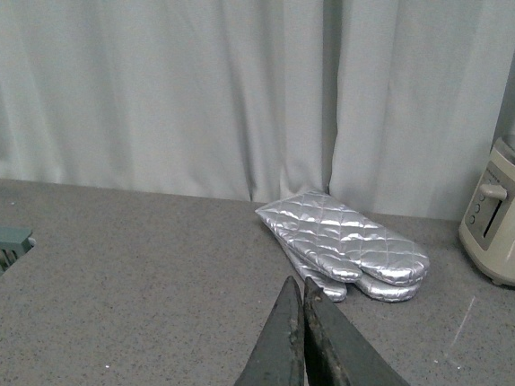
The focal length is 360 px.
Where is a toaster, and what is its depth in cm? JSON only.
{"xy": [504, 222], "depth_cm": 48.8}
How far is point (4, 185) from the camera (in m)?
0.75
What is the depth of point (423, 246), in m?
0.61
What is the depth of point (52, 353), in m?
0.41
